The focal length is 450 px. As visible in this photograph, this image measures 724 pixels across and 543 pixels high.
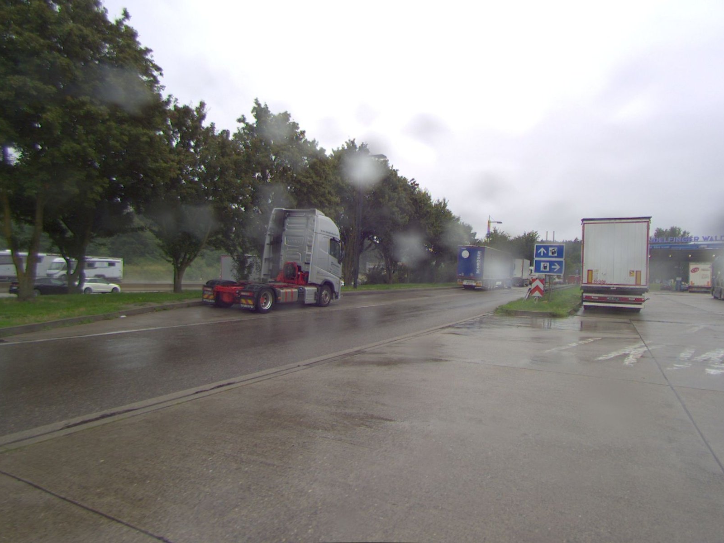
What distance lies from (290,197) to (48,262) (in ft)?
146

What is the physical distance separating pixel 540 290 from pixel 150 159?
16319 millimetres

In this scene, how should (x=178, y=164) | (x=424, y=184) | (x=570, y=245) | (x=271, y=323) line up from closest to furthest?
(x=271, y=323)
(x=178, y=164)
(x=570, y=245)
(x=424, y=184)

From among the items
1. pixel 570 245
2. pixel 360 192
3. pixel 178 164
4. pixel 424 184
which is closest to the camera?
pixel 178 164

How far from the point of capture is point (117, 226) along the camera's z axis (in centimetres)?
1928

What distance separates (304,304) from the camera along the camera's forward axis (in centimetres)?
1761

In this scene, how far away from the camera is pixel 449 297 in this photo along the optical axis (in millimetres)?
41927

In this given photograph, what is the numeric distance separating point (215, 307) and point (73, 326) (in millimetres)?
5491

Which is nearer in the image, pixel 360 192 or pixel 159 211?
pixel 159 211

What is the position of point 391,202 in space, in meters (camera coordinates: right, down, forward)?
(2.00, -4.49, 30.04)

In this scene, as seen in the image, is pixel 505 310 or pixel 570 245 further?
pixel 570 245

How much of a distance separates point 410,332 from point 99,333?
6.85 meters

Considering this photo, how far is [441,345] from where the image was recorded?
880cm

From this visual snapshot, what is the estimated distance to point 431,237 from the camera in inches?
1819

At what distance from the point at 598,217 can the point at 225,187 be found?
53.0ft

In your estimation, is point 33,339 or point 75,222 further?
point 75,222

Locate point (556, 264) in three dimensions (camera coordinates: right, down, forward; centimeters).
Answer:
(1007, -37, 2287)

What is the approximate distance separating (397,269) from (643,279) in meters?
31.3

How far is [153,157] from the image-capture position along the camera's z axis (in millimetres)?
14989

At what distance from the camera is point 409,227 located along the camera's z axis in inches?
1529

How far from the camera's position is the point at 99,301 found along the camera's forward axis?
13282 mm

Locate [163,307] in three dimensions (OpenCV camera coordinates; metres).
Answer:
(-6.41, 1.10, 14.52)

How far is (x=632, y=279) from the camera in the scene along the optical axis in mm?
18586
